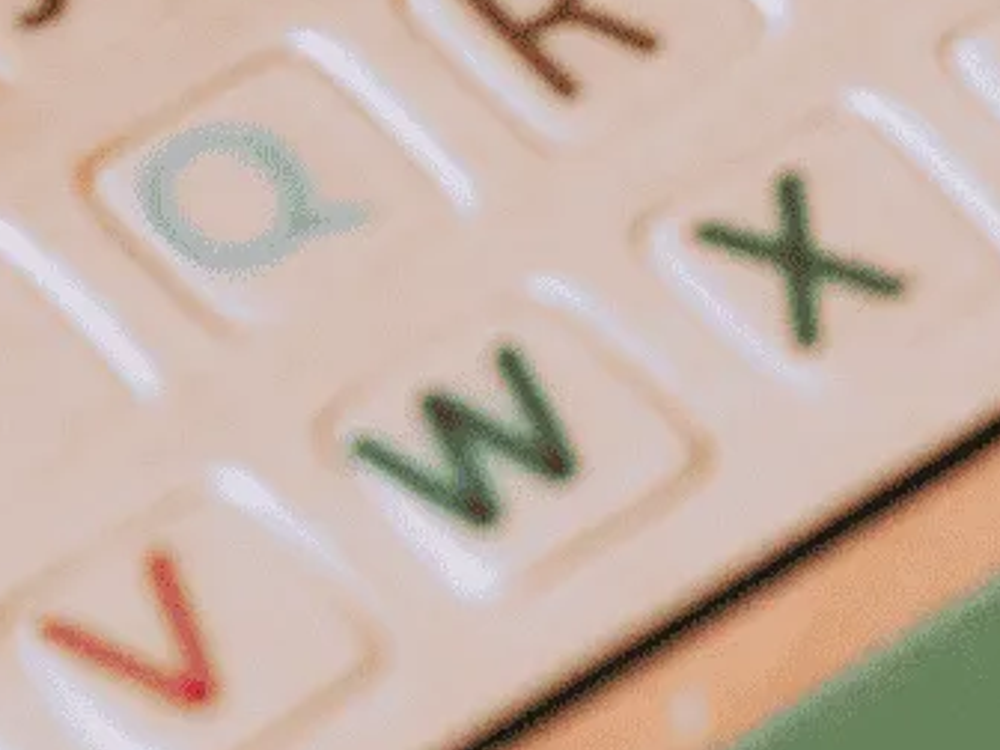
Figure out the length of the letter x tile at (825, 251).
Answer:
approx. 1.9 cm
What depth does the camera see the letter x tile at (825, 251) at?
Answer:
approx. 29.9 cm
